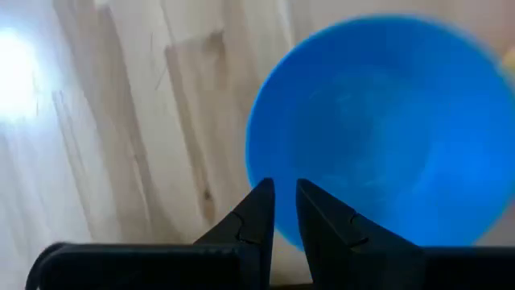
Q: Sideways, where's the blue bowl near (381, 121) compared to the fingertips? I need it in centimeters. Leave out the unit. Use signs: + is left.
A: -6.5
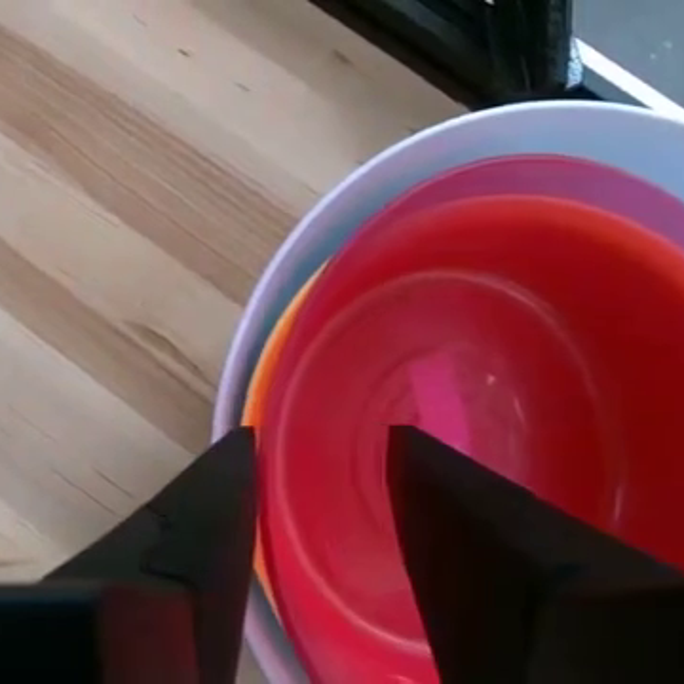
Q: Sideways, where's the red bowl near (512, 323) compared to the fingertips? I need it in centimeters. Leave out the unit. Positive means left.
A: -5.1
